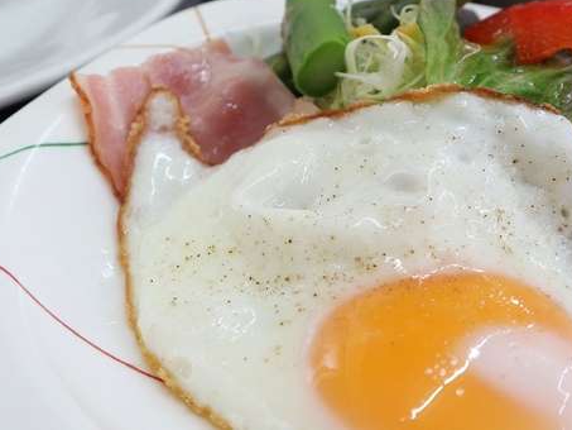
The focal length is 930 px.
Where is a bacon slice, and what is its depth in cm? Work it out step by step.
Pixel: (201, 94)
Opposite edges: (85, 114), (287, 89)
Size in the image = sqrt((287 - 85)^2 + (114 - 89)^2) = 204 px
Real size: about 4.8 cm
Depth = focal length * real size / size in the image = 930 * 4.8 / 204 = 21.9 cm
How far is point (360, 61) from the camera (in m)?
0.218
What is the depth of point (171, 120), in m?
0.216
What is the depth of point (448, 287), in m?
0.177
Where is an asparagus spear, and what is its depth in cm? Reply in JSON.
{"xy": [313, 33], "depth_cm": 22.1}
